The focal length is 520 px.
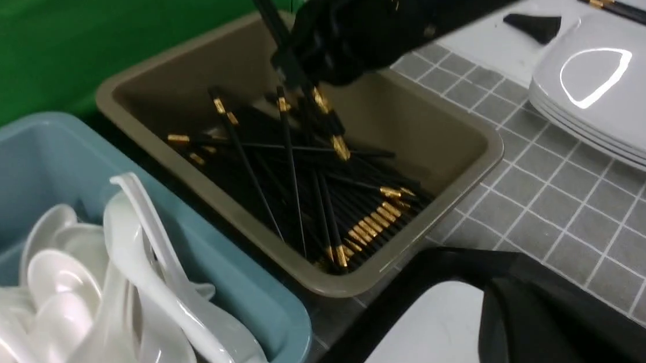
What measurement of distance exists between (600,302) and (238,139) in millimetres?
350

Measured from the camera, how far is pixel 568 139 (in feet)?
1.913

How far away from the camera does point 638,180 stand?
1.780 ft

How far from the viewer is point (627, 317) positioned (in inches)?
17.15

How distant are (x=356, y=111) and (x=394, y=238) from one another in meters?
0.201

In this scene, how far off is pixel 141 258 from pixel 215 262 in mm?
48

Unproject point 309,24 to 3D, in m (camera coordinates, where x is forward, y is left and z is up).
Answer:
(0.322, 0.008, 0.097)

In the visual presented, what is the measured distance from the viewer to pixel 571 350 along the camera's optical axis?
0.089m

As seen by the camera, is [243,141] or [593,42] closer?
[243,141]

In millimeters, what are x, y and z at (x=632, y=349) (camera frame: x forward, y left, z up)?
(388, -229, -125)

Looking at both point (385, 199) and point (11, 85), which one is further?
point (385, 199)

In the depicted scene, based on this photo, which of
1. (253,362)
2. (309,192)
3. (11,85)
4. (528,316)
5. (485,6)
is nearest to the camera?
(528,316)

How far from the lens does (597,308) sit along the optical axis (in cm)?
41.2

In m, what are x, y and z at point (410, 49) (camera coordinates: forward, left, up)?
(0.296, -0.049, 0.075)

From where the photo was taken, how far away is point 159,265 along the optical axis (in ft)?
1.128

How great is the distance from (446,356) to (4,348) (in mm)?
293

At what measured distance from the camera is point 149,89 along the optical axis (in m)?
0.484

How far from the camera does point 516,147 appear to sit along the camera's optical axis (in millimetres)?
570

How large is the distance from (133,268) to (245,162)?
0.615 ft

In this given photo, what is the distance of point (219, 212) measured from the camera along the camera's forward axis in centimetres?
37.7

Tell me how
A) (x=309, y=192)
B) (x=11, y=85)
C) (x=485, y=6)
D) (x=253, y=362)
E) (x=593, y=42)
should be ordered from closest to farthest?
1. (x=485, y=6)
2. (x=253, y=362)
3. (x=11, y=85)
4. (x=309, y=192)
5. (x=593, y=42)

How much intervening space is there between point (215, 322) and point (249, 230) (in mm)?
65

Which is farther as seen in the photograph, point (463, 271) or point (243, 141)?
point (243, 141)
